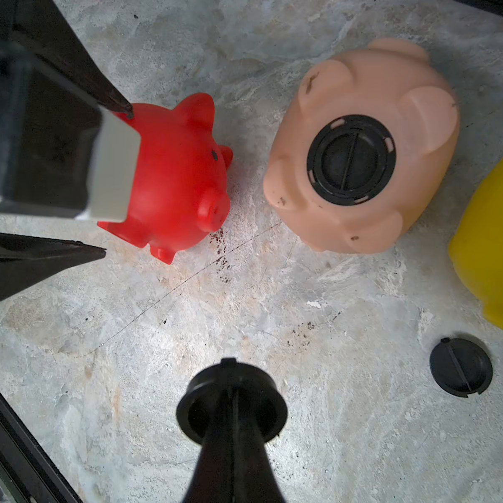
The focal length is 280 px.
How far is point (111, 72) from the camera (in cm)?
32.3
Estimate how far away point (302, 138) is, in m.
0.16
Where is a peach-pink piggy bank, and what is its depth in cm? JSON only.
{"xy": [366, 137], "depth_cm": 14.8}
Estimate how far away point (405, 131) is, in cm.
13.8
